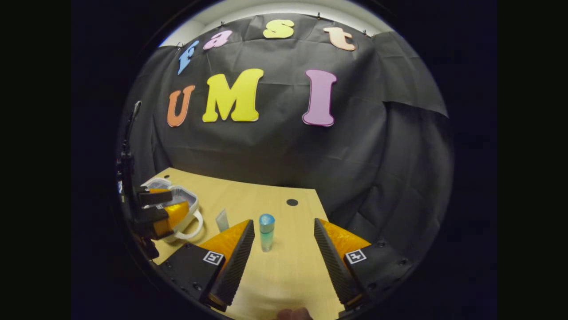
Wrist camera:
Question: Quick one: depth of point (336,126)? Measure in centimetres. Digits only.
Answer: 68.2

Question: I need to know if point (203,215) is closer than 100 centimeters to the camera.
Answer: yes

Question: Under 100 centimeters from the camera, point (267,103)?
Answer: yes

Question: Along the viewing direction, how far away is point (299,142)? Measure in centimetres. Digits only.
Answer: 71.3

